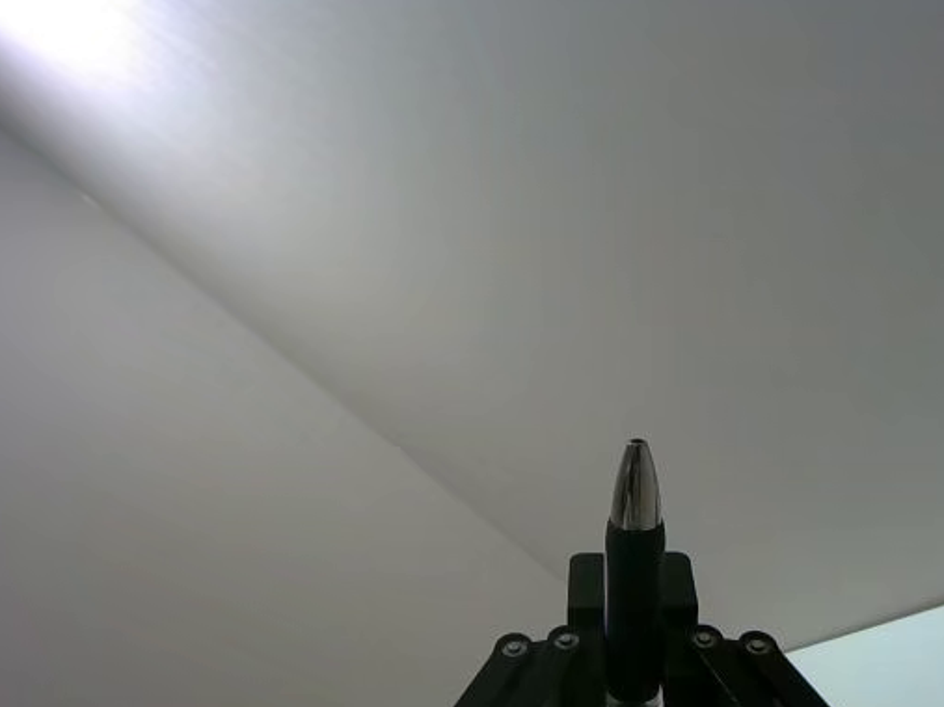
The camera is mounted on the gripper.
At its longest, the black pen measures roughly 5.4 cm.
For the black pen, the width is 1.2 cm.
